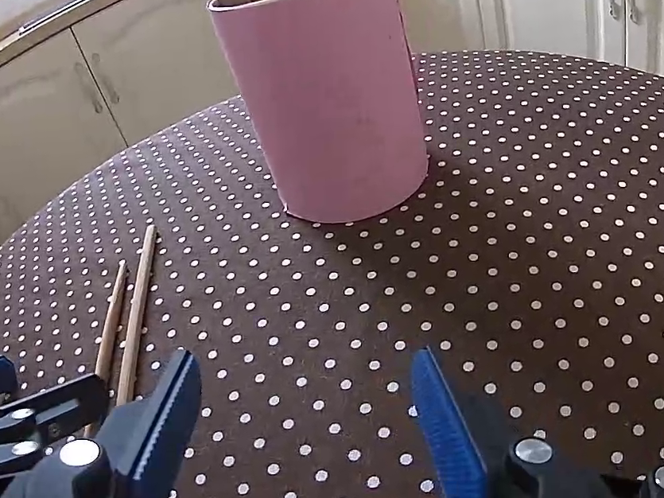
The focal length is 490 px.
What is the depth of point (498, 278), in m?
0.175
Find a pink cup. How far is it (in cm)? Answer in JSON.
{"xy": [319, 60], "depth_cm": 17.9}
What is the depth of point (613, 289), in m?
0.153
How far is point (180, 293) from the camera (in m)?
0.221
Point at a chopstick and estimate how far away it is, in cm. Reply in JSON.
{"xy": [151, 233], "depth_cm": 26.1}
